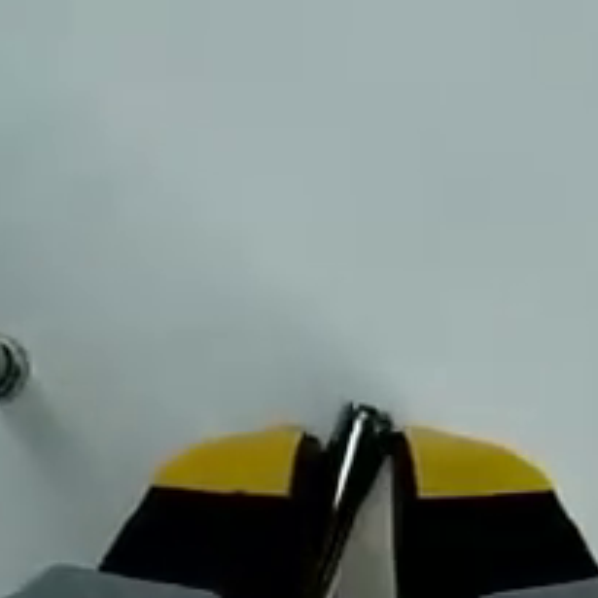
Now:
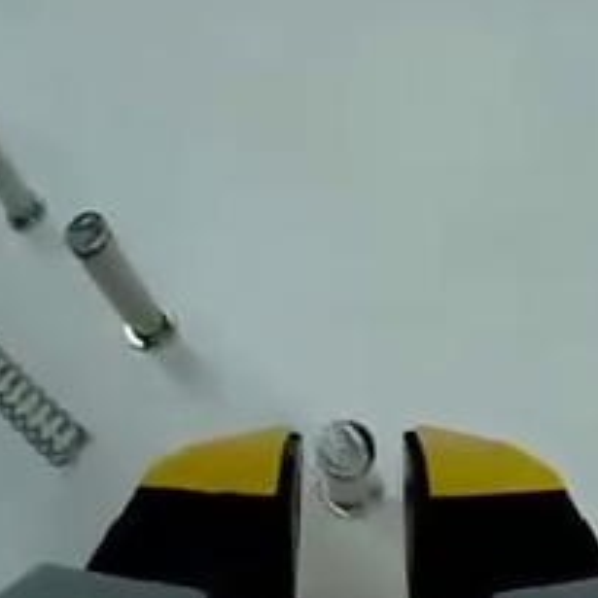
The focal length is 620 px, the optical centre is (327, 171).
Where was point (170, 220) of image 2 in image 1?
[41, 204]
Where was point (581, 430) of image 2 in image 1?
hidden
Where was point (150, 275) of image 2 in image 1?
[11, 281]
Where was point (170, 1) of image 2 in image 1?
out of view
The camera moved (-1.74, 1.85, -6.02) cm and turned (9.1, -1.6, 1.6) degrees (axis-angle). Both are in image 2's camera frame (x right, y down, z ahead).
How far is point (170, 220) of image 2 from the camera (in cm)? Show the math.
In image 1: (41, 204)
Lens distortion: too large to triangulate
Depth ≈ 21.6 cm
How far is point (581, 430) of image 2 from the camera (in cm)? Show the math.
In image 1: hidden, so can't triangulate
Depth ≈ 15.8 cm
